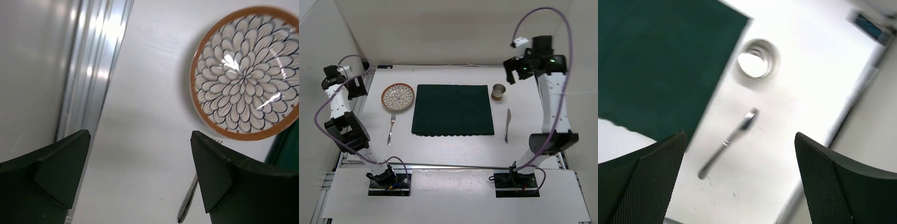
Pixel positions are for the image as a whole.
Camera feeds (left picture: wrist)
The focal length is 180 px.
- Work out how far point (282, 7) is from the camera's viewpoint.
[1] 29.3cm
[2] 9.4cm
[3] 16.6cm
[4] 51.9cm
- [1] 29.3cm
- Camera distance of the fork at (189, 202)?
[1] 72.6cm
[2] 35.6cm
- [2] 35.6cm
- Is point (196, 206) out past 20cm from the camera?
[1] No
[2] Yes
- [2] Yes
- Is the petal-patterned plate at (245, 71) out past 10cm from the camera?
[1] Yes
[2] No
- [1] Yes
